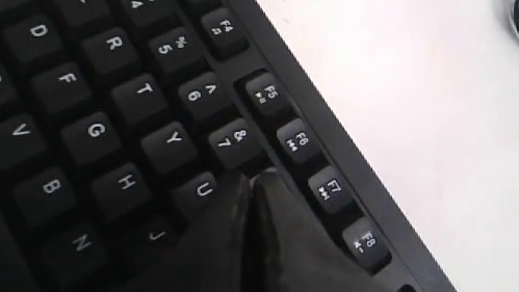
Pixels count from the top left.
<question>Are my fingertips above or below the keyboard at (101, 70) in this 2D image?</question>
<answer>below</answer>
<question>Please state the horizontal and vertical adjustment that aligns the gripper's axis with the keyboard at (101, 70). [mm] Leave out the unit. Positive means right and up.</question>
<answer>[-46, 23]</answer>
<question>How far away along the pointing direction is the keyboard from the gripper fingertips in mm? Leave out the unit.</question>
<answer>56</answer>
